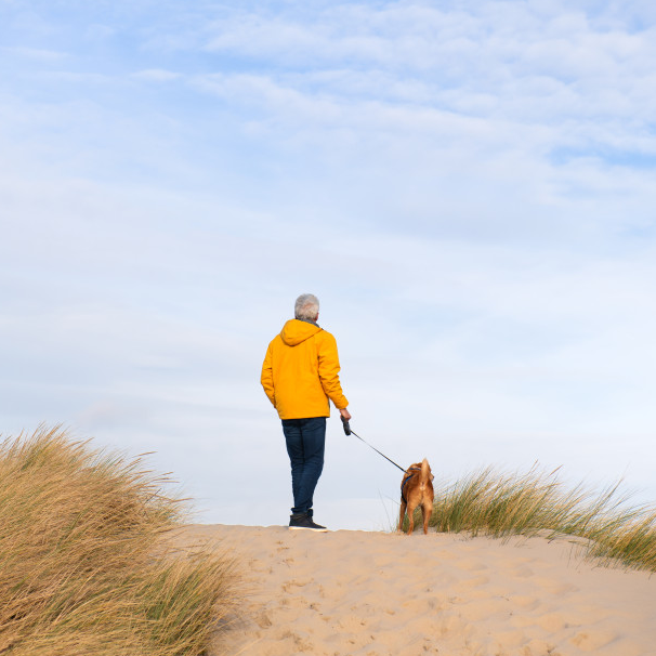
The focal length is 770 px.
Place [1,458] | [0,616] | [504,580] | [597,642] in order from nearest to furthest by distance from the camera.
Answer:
[0,616], [597,642], [504,580], [1,458]

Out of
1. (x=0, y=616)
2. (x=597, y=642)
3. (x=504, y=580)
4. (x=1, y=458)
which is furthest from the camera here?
(x=1, y=458)

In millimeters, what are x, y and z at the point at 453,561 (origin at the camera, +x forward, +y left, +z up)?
(7198, -1169, -2182)

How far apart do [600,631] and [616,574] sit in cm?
159

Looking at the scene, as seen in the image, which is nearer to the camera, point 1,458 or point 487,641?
point 487,641

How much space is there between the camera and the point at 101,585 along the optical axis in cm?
562

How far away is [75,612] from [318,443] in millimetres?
4143

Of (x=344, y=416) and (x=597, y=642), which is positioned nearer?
(x=597, y=642)

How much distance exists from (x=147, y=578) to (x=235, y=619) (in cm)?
76

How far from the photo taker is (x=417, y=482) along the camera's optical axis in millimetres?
8161

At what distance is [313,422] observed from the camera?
8.81 meters

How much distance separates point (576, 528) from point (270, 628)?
13.9 feet

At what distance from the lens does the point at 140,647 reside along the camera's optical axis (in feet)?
16.6

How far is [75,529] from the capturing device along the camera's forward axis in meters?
5.92

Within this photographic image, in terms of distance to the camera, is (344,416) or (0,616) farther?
(344,416)

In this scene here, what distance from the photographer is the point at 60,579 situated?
17.4 feet

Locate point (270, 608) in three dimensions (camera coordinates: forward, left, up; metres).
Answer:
(6.19, 0.46, -2.26)

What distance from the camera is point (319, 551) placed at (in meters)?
7.66

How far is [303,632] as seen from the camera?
18.9ft

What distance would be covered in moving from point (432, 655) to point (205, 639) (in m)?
1.65

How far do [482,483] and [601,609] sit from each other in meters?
2.91

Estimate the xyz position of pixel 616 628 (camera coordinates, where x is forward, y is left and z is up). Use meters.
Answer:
(5.75, -2.15, -2.24)

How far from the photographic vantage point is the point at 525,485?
890 centimetres
